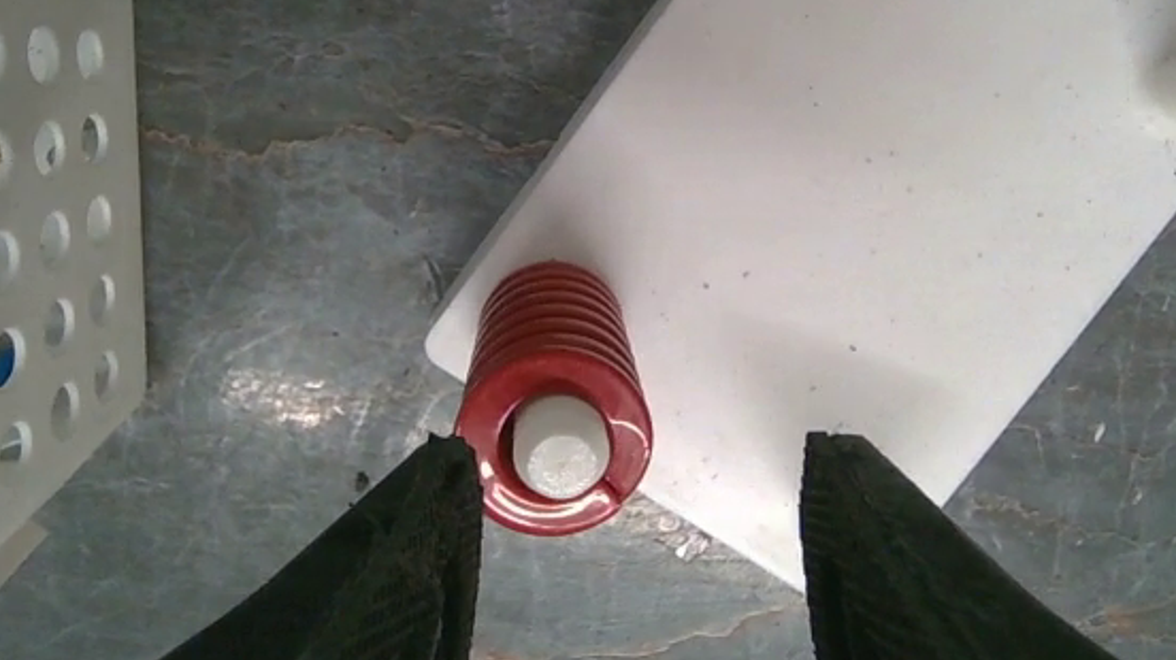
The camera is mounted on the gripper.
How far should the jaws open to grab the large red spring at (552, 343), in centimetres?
Maybe 2.8 centimeters.
